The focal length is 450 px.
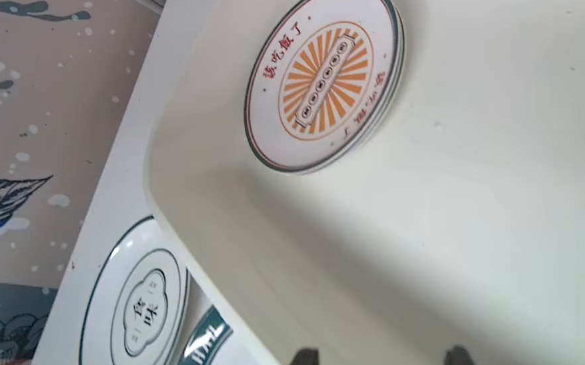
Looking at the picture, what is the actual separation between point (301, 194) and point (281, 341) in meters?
0.151

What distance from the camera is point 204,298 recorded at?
18.34 inches

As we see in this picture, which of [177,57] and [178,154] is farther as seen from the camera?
[177,57]

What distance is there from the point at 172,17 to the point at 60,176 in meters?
0.273

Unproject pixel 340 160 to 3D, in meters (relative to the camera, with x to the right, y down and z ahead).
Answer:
(0.043, -0.018, 0.387)

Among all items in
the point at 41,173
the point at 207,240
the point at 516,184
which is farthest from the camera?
the point at 41,173

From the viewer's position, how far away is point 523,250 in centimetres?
25.9

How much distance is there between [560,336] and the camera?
0.236m

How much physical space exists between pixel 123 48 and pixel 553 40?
696 mm

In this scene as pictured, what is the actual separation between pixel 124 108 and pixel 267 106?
431 mm

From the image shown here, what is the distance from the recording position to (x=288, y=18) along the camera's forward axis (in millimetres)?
454

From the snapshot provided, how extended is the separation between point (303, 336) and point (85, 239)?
18.67 inches

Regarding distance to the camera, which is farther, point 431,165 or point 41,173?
point 41,173

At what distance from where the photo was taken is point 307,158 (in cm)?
38.3

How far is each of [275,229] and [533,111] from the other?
239mm

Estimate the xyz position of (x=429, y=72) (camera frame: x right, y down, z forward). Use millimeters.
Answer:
(110, -82, 341)

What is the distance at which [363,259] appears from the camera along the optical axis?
13.58 inches

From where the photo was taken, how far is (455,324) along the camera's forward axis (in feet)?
0.924

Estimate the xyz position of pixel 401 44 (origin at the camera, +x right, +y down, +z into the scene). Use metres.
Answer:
(0.088, -0.103, 0.343)

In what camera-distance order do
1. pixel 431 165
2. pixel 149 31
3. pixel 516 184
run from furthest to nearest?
pixel 149 31 > pixel 431 165 > pixel 516 184

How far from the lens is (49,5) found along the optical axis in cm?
71.5

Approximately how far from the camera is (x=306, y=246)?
0.389 m

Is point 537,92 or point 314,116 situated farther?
point 314,116
